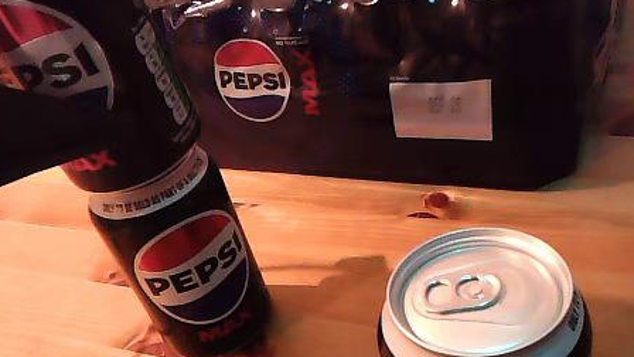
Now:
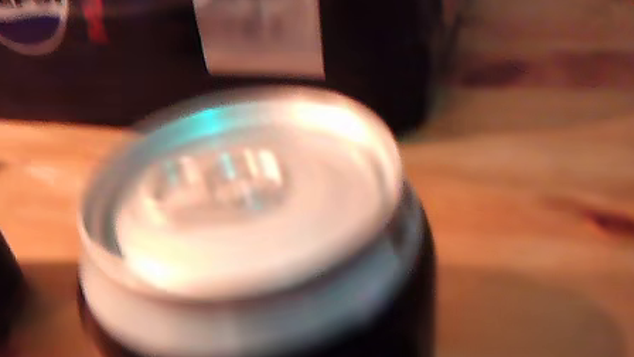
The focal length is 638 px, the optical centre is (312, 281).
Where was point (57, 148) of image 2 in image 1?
[275, 192]
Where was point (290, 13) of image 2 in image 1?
[468, 96]
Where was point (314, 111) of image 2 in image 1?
[514, 237]
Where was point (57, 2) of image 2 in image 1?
[282, 87]
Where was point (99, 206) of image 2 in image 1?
[395, 296]
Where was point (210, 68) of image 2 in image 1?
[398, 134]
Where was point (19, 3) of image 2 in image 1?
[253, 87]
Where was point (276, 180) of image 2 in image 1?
[496, 289]
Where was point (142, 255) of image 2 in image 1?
[423, 327]
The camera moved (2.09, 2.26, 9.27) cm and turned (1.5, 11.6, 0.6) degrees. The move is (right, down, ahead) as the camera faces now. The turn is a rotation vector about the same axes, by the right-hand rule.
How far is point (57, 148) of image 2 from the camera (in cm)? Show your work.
Match in image 1: (275, 192)
Lens distortion: small
With the camera's turn undone = (275, 192) rotated by (-1.5, -11.6, -0.6) degrees = (141, 207)
Shift in x = 141 - 57 = 84 px
Pixels from centre = 141 - 312 = -171 px
Depth = (focal length · move right - pixels from centre · move ahead) / shift = (638 · 2.09 - (-171) · 9.27) / 84 = (1333.42 - (-1585.17)) / 84 = 2918.59 / 84 = 34.7 cm
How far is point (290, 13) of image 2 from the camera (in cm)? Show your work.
Match in image 1: (468, 96)
Lens distortion: small
With the camera's turn undone = (468, 96) rotated by (-1.5, -11.6, -0.6) degrees = (333, 118)
Shift in y = 118 - 13 = 105 px
Pixels from centre = 118 - 281 = -163 px
Depth = (focal length · move down - pixels from centre · move ahead) / shift = (638 · 2.26 - (-163) · 9.27) / 105 = (1441.88 - (-1511.01)) / 105 = 2952.89 / 105 = 28.1 cm
